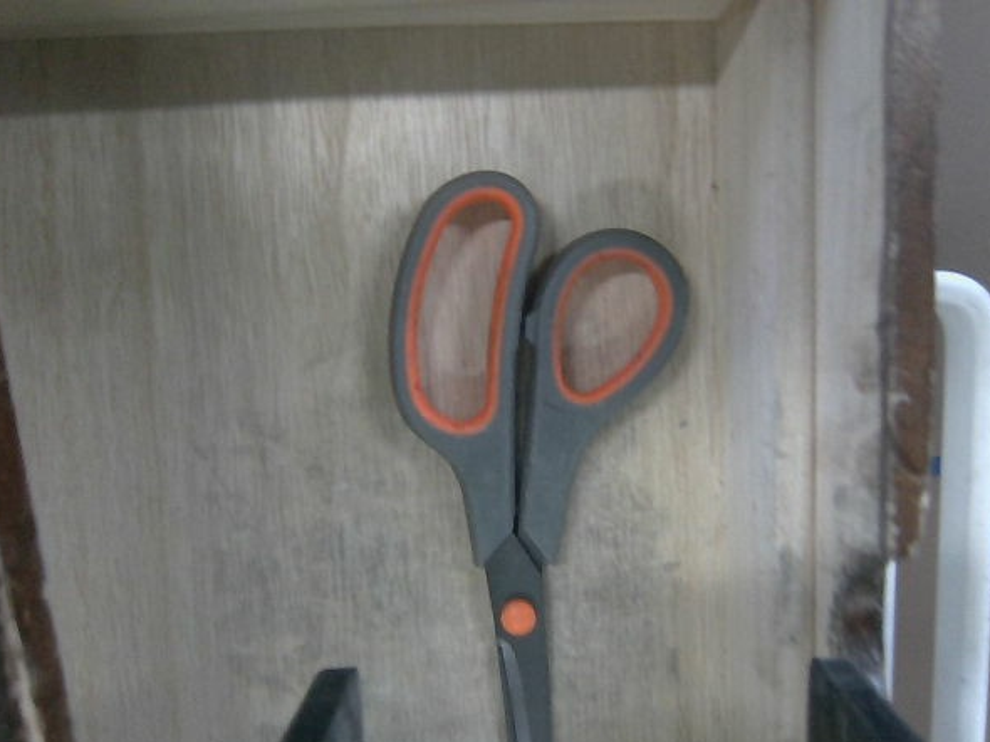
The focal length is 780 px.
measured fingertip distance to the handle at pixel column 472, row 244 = 11.5 centimeters
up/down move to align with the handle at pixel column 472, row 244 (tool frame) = up by 9.5 centimeters
